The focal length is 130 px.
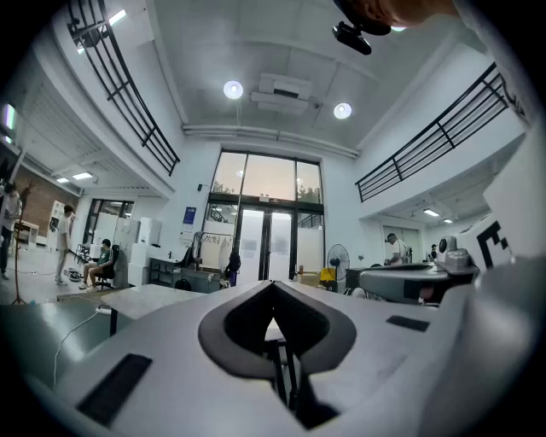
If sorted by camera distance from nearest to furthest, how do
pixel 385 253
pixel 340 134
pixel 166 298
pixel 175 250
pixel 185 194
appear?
pixel 166 298
pixel 175 250
pixel 185 194
pixel 385 253
pixel 340 134

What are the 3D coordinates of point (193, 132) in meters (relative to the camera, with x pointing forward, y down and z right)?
(3.461, -2.885, -2.656)

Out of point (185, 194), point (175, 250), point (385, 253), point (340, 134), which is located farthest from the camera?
point (340, 134)

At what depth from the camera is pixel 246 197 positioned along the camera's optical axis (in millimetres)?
3722

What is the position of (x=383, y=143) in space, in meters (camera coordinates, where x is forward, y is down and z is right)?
(3.082, -2.444, 3.630)

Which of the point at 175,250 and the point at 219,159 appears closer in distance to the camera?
the point at 175,250

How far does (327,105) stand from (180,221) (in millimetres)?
5627

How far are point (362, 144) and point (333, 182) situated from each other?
6.726 ft

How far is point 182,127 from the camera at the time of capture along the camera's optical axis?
3.23m

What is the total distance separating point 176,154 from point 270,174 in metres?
3.05

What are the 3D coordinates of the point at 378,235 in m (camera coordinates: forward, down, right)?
(3.823, 0.597, 3.776)

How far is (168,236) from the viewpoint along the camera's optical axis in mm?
2810

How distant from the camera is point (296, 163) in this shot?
4.41m

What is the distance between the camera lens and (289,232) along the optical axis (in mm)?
3686

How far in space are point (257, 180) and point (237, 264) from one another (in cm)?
257.0

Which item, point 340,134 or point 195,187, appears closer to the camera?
point 195,187

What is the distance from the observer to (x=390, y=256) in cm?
366.2

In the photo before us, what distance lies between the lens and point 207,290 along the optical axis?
232.3cm

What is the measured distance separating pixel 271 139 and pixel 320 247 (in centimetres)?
391.0

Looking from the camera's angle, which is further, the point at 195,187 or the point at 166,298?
the point at 195,187

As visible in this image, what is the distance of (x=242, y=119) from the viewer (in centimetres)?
395.4

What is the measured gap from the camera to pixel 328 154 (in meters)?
4.41

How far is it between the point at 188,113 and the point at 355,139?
6.14 meters
